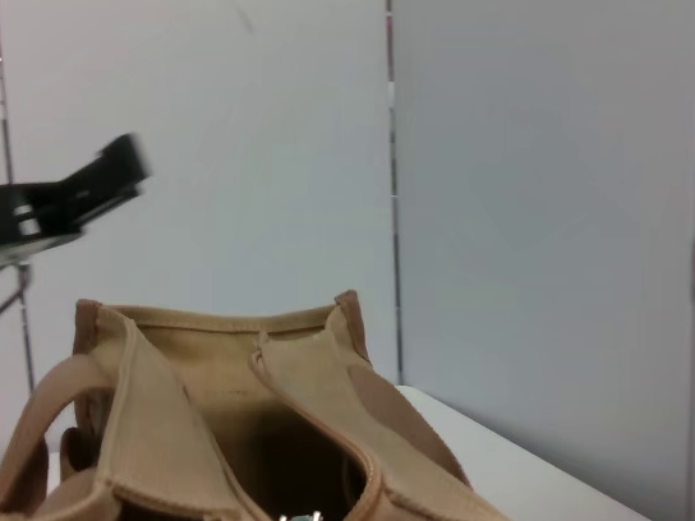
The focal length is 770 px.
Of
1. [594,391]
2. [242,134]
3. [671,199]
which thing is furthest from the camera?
[242,134]

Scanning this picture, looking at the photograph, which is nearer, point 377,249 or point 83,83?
point 83,83

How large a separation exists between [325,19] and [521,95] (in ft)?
0.85

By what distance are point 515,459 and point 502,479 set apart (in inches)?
1.98

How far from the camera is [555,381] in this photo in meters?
0.77

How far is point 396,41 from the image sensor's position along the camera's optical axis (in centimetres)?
91.3

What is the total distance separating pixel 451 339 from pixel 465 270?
0.314 feet

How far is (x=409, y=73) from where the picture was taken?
2.962ft

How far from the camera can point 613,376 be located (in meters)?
0.69

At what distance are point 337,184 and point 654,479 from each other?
0.46 m

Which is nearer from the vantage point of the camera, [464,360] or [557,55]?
[557,55]

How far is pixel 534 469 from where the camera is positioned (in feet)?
2.49

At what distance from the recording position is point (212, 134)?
2.749 feet

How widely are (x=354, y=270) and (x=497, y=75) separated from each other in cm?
29.6

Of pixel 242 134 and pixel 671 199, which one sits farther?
pixel 242 134

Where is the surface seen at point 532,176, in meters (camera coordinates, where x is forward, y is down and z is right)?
(0.747, -0.081, 0.179)

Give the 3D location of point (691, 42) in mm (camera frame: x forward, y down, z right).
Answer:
(569, -161, 254)

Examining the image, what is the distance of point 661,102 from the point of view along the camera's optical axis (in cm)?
60.3

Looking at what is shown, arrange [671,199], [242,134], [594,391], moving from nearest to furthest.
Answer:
[671,199] < [594,391] < [242,134]

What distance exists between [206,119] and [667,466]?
561 millimetres

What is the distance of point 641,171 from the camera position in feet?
2.06

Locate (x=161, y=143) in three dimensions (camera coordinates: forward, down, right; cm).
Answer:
(81.6, -12.3, -19.5)

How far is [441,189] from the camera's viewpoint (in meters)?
0.88
